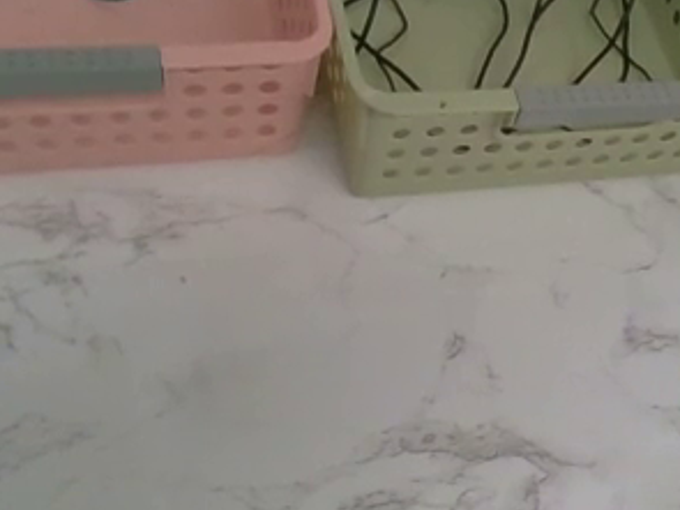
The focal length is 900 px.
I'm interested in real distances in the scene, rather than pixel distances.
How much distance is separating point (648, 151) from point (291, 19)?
0.580 ft

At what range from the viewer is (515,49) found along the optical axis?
47.5 cm

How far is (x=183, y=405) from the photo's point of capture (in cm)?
36.6

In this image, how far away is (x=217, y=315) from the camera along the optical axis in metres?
0.387

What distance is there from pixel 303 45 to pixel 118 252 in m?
0.119

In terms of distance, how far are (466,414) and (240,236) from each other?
125mm

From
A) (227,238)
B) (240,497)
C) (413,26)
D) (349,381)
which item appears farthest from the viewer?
(413,26)

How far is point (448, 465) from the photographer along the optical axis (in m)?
0.363

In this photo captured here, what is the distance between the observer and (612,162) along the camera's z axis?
0.426m

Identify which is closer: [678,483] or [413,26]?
[678,483]

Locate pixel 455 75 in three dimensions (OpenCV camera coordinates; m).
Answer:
(0.060, -0.092, 0.463)

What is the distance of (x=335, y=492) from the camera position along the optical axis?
0.353m

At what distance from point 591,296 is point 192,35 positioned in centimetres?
22.8

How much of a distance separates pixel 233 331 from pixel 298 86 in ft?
0.339

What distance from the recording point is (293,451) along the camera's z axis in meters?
0.360

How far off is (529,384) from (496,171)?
0.329ft

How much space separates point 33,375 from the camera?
0.367 metres

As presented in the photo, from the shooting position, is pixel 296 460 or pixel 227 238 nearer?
pixel 296 460

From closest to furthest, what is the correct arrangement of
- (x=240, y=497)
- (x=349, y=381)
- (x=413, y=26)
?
(x=240, y=497)
(x=349, y=381)
(x=413, y=26)

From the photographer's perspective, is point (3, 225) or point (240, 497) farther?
point (3, 225)

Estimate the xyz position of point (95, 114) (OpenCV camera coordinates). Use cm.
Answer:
(-9.3, -5.4, 37.1)

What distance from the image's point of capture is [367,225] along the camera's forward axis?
0.416 m

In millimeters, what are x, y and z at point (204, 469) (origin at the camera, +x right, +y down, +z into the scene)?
(-51, 83, 354)
